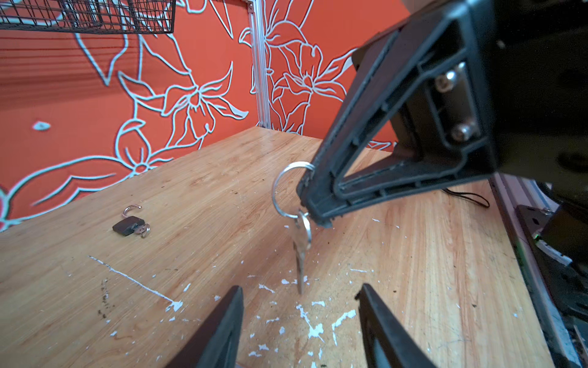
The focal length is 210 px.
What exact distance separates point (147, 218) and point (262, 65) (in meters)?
0.618

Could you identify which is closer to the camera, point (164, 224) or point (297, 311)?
point (297, 311)

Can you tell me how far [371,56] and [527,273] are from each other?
0.346 meters

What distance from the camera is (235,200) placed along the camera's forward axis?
40.1 cm

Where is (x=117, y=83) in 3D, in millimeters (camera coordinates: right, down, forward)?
(-394, -189, 446)

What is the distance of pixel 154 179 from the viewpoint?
47.2 centimetres

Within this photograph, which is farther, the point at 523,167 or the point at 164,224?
the point at 164,224

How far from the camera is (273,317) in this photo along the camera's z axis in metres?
0.222

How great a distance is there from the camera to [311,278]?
25.9cm

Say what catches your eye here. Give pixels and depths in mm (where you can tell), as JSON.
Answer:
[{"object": "small black padlock", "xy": [129, 224], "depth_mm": 330}, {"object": "key ring", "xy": [279, 191]}, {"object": "silver key", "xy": [300, 251]}]

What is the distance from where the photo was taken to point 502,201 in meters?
0.380

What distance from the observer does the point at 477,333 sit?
205 millimetres

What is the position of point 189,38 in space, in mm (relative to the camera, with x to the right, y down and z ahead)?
(-293, -345, 548)

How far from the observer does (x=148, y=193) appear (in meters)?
0.425

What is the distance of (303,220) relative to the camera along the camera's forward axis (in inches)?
3.69

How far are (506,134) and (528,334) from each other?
0.252 metres

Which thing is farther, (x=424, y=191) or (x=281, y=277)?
(x=281, y=277)

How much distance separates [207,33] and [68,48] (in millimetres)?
311
